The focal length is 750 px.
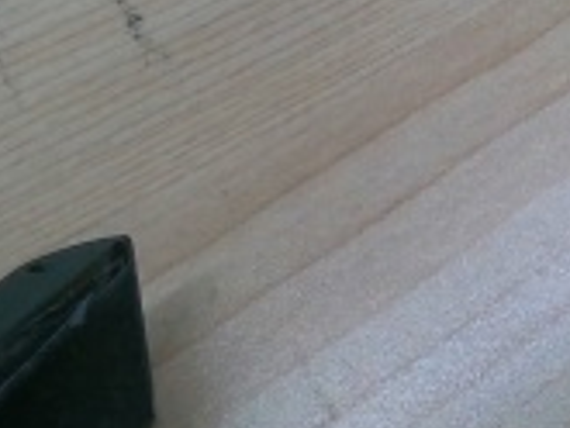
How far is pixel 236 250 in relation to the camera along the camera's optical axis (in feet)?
0.347

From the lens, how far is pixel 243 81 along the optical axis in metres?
0.117

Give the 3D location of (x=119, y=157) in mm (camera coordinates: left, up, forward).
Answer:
(23, 8, 115)

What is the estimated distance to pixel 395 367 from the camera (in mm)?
95

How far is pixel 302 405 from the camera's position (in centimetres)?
9.5

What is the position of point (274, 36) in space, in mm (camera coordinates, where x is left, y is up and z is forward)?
(1, 28, 120)

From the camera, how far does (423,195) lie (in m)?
0.104

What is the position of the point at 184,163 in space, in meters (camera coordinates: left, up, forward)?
(0.014, 0.007, 0.113)

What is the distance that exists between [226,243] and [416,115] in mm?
33

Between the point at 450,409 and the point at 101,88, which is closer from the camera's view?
the point at 450,409

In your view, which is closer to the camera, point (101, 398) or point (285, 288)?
point (101, 398)

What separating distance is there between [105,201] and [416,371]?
50 mm

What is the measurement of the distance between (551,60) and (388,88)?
0.025 metres

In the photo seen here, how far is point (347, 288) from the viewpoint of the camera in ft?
0.329

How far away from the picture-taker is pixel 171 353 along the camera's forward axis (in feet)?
0.332

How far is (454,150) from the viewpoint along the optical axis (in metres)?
0.106

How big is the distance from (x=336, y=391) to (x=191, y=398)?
18 mm

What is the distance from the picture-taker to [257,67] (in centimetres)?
11.8

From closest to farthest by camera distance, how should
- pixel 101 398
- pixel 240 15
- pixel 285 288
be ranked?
pixel 101 398 → pixel 285 288 → pixel 240 15

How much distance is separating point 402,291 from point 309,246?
14mm

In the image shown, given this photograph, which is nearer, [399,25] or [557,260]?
[557,260]

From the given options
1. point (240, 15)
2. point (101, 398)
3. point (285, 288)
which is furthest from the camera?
point (240, 15)

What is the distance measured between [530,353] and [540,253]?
1.4 cm
